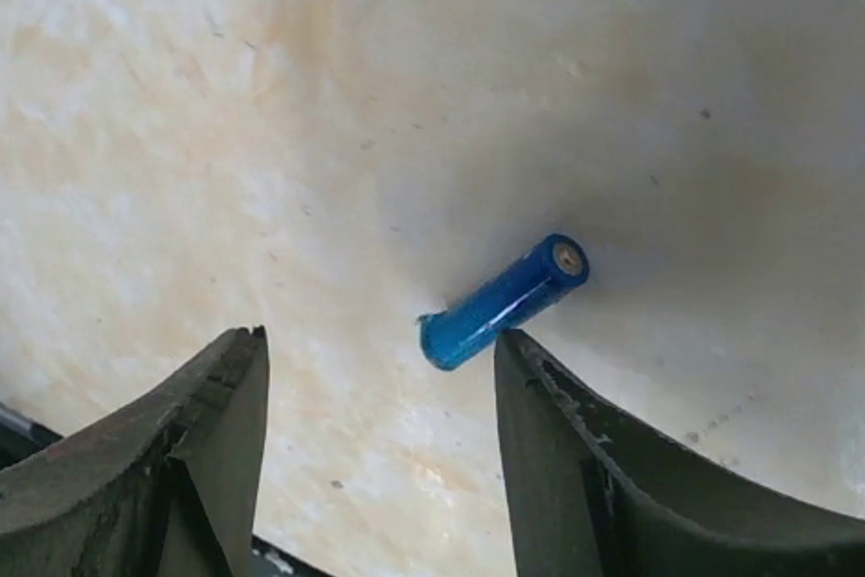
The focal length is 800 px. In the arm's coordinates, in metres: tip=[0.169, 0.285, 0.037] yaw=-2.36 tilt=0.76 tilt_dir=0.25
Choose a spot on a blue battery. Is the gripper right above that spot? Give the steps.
Blue battery: pixel (458, 331)
Spot straight below the gripper: (455, 282)
Gap right in the picture ≈ 0.006 m
Gap up in the picture ≈ -0.005 m
Picture right, in the arm's axes = (cos(yaw), sin(yaw)) = (cos(-2.36), sin(-2.36)) = (-0.710, -0.704)
Picture up, in the arm's axes = (-sin(yaw), cos(yaw)) = (0.704, -0.710)
Move = gap right × picture right + gap up × picture up = 0.006 × (-0.710, -0.704) + (-0.005) × (0.704, -0.710) = (-0.008, -0.001) m
Target = tip + move = (0.169, 0.285) + (-0.008, -0.001) = (0.161, 0.284) m
Length of the move = √((-0.008)² + (-0.001)²) = 0.008 m
Lined up (within 0.02 m)? 0.008 < 0.02, so yes
